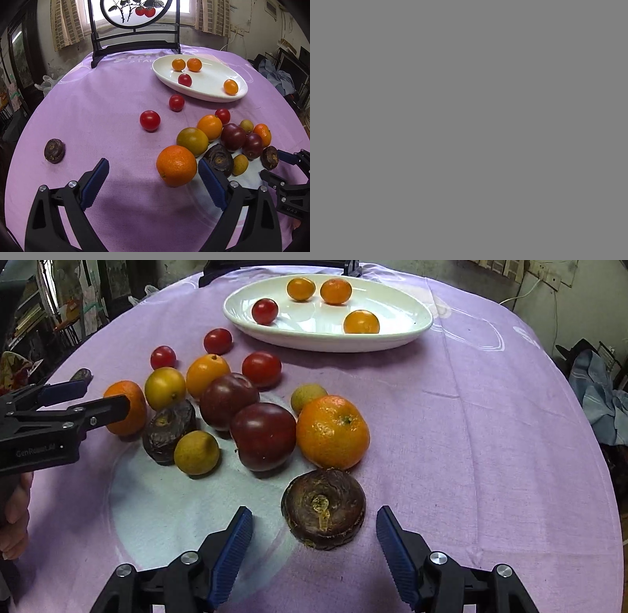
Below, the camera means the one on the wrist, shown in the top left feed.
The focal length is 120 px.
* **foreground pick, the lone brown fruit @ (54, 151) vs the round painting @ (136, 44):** lone brown fruit
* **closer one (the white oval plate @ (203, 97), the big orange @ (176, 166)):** big orange
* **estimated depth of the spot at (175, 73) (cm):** 29.1
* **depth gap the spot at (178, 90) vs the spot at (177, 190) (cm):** 9.1
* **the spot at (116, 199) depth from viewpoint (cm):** 11.9
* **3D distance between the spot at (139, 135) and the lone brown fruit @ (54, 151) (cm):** 14.5
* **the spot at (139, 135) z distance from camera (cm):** 17.7
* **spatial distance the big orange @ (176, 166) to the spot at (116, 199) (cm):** 8.3
